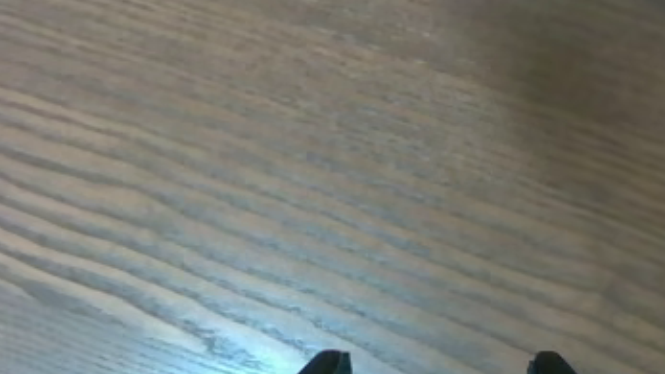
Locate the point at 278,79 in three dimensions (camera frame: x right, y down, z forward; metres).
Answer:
(-0.022, -0.046, 0.272)

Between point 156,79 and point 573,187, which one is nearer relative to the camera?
point 573,187

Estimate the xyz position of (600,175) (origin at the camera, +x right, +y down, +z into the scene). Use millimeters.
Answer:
(114, -5, 250)

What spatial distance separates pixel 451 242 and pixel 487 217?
0.061ft

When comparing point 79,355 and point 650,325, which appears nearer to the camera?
point 650,325

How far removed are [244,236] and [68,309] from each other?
0.258ft

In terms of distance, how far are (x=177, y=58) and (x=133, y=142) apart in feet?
0.13

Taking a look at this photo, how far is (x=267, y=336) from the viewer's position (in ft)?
0.88

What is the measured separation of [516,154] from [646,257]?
70 millimetres

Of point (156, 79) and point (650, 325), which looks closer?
point (650, 325)

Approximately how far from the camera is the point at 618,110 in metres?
0.25

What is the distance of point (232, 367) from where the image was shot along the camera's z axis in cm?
26.8

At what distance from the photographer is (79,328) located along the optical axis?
0.914 ft

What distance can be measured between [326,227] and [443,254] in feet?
0.16

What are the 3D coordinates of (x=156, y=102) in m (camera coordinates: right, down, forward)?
(-0.073, -0.036, 0.279)

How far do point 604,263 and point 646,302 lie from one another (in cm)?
2.4

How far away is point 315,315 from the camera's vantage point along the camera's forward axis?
10.41 inches

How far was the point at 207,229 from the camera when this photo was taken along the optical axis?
27.3 cm

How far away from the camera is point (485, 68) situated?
0.26 metres

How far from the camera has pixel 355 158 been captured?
0.870 ft

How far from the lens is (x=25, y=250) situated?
0.931 feet
